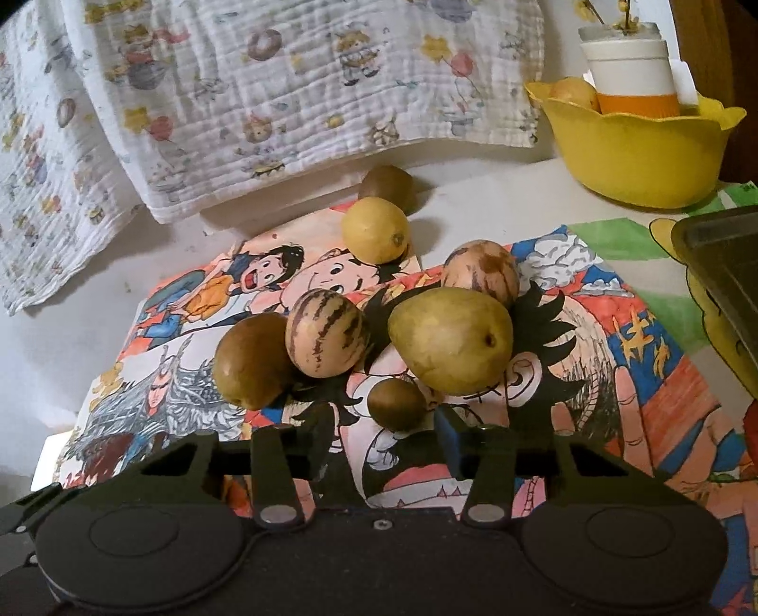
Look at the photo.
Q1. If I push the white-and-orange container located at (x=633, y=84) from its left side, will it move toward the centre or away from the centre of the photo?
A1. away from the centre

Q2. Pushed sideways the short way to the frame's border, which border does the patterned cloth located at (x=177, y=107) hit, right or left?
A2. left

